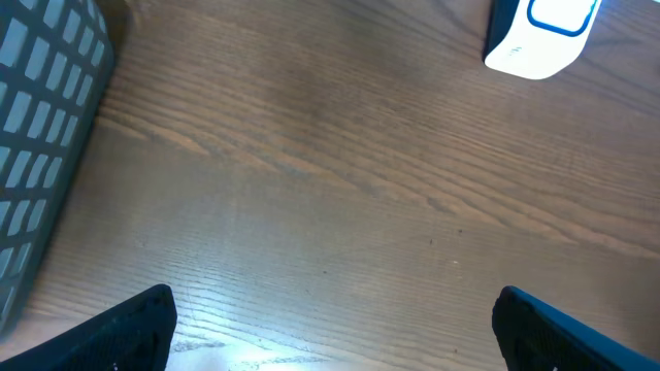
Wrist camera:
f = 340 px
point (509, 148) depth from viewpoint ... 15.9in.
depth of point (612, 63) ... 17.2in.
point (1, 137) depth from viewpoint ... 7.9in.
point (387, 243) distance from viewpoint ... 14.6in.
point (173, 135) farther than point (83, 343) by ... 10.8in.
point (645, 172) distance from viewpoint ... 17.2in.
